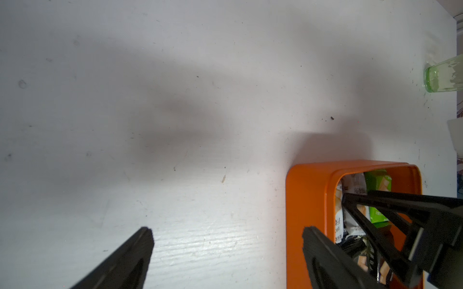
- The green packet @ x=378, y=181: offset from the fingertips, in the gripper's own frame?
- Go 20.6cm to the right, 5.8cm down and 11.3cm forward.
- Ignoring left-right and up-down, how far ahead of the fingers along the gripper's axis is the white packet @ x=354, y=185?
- Roughly 9.5cm.
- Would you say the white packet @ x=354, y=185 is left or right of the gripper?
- Hmm, right.
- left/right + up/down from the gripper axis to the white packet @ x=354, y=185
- In the gripper's frame, pointing the fingers straight at the white packet @ x=354, y=185 calls for a shift of 15.6cm to the right and 4.8cm down.
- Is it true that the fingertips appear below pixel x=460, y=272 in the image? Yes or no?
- No.
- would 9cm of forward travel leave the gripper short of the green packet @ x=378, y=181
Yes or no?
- yes
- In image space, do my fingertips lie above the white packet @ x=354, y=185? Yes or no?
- No.
